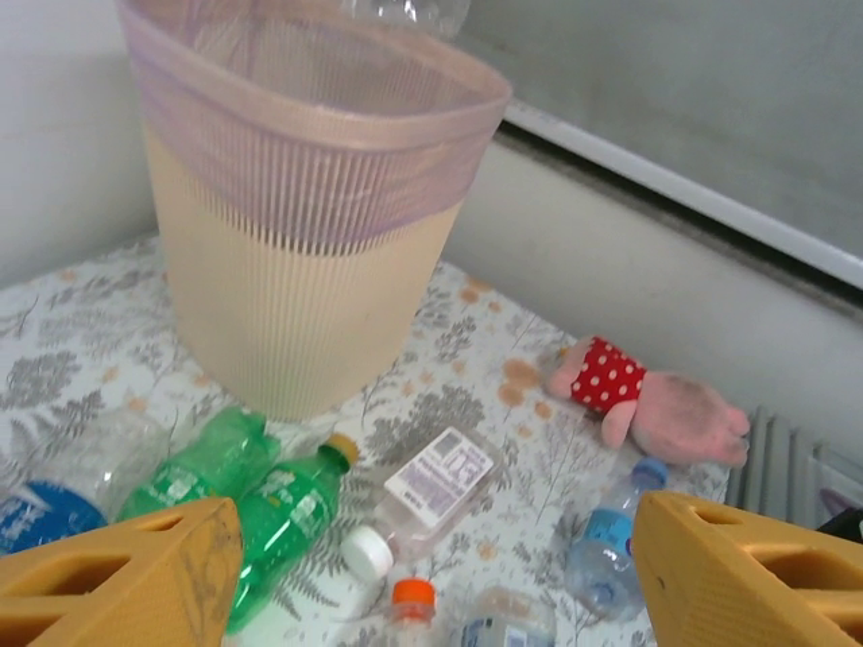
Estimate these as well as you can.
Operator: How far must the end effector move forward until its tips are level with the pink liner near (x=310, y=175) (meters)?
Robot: Something like 0.253 m.
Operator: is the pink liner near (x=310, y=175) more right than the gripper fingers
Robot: No.
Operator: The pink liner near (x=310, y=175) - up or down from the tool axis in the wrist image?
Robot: Up, toward the pink liner near (x=310, y=175).
